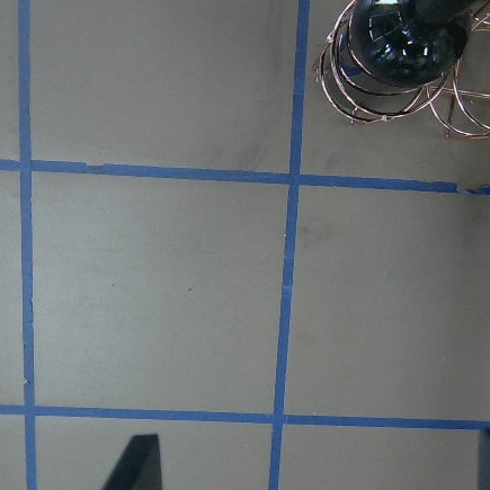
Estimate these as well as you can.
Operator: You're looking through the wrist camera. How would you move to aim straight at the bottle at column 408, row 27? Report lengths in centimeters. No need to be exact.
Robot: 6 to the right and 17 up
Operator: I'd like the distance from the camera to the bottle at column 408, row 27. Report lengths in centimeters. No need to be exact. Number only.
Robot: 28
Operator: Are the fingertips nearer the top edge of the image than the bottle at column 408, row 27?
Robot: no
